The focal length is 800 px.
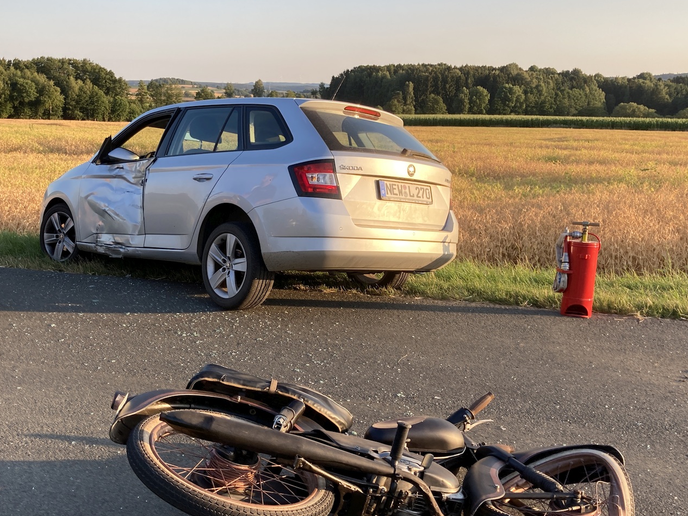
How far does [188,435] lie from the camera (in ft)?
9.31

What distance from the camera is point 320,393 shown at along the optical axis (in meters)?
3.25

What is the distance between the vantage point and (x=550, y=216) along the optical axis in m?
11.9

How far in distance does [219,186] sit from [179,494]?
4.68m

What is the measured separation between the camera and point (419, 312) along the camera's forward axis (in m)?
7.10

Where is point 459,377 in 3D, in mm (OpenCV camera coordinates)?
(747, 774, 5212)

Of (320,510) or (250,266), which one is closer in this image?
(320,510)

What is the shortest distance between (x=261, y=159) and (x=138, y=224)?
1.75m

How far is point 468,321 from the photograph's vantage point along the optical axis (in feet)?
22.4

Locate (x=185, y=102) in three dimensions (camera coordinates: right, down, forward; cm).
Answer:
(-151, -148, 768)

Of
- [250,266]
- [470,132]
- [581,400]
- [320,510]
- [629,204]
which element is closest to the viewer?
[320,510]

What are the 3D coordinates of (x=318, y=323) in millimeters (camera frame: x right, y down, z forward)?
(-205, 532, 6518)

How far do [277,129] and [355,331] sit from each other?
1.85 meters

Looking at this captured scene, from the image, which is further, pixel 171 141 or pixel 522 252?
pixel 522 252

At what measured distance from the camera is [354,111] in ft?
23.1

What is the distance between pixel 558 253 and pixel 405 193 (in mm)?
1669

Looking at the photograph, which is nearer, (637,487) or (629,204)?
(637,487)

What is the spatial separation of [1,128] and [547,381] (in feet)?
152

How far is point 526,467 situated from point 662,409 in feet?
6.86

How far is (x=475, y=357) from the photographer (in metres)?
5.70

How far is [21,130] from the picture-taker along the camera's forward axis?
145ft

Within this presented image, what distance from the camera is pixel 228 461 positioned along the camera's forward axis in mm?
3000

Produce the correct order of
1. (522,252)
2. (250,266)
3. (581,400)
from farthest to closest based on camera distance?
(522,252) → (250,266) → (581,400)
